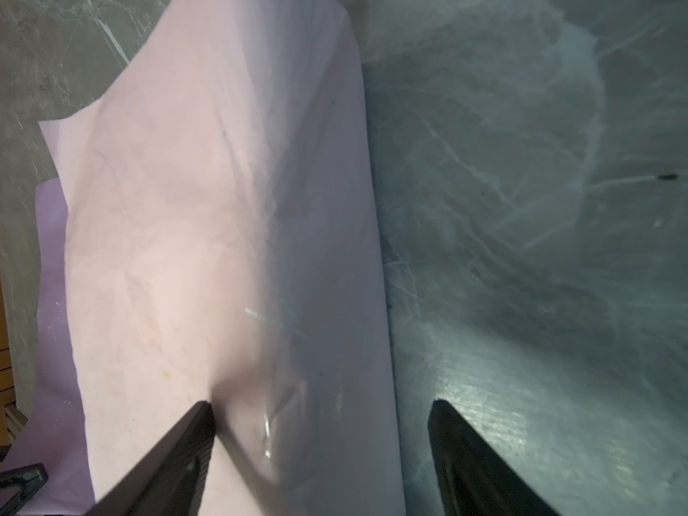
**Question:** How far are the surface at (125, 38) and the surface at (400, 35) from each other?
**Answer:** Approximately 22.9 centimetres.

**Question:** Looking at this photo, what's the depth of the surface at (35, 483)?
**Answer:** Approximately 21.0 centimetres.

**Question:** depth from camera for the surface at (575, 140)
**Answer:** Approximately 10.5 centimetres.

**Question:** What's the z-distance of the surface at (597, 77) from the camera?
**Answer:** Approximately 10.1 centimetres.

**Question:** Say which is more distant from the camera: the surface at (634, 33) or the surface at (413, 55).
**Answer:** The surface at (413, 55).

